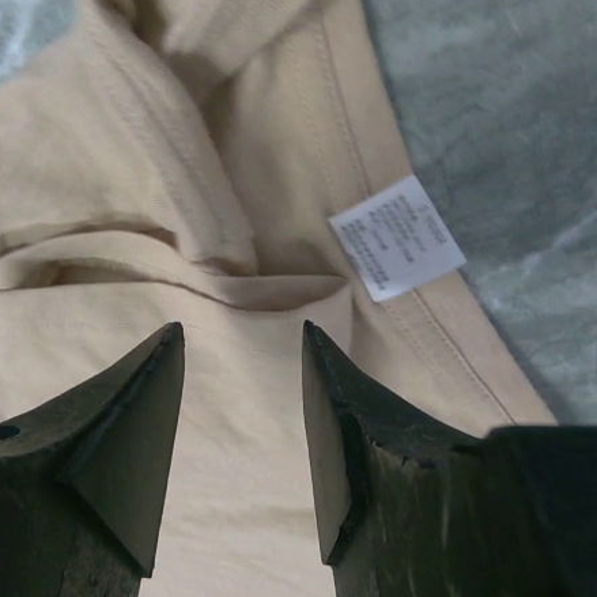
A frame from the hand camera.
Q1. Quick check: the small white label at pixel (395, 238) wider than 0.018 m? (yes/no)
A1. Yes.

